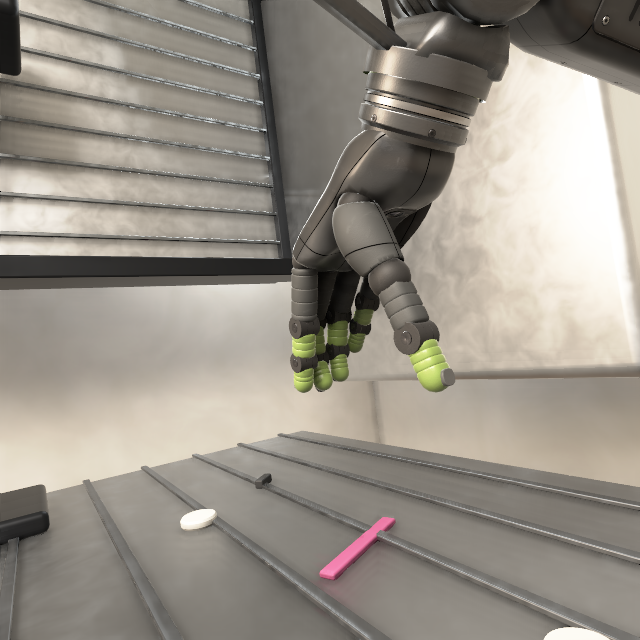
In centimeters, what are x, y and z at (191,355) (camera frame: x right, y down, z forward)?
(-57.8, 16.0, 197.0)

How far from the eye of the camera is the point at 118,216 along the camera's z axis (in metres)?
1.37

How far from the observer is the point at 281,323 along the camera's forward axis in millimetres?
2241

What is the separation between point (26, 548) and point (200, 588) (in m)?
0.40

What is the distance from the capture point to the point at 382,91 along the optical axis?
0.702 feet

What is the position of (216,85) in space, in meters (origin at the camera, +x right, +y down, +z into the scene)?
(-0.382, -0.865, 1.614)

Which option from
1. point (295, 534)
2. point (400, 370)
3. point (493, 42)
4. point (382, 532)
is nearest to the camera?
point (493, 42)

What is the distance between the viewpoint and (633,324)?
742 millimetres

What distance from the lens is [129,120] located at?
4.677ft

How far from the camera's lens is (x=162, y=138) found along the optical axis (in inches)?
58.18

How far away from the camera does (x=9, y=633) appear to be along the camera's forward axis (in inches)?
18.49

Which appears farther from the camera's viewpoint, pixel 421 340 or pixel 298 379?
pixel 298 379

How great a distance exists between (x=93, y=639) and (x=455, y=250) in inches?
37.09

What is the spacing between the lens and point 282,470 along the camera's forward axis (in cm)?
101.8

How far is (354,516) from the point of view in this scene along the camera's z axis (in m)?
0.69

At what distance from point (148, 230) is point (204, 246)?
18.6 centimetres

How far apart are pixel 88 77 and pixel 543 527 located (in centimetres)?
165.4

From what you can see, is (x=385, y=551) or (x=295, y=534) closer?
(x=385, y=551)

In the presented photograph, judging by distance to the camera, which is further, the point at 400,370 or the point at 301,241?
the point at 400,370

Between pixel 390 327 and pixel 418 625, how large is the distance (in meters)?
0.87

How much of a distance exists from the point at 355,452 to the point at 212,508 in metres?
0.41

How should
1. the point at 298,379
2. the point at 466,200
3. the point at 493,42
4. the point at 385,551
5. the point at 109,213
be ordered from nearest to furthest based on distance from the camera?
the point at 493,42 < the point at 298,379 < the point at 385,551 < the point at 466,200 < the point at 109,213

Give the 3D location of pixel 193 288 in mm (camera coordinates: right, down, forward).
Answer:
(-582, -145, 2013)
